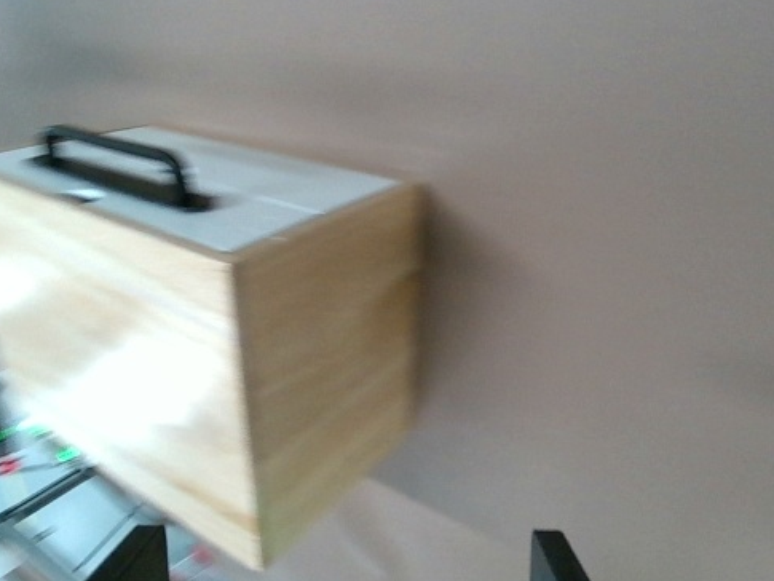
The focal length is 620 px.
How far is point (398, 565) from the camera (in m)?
0.68
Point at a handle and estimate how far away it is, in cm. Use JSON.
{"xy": [173, 193], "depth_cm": 40.8}
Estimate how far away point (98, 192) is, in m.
0.44
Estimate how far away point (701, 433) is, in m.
0.42
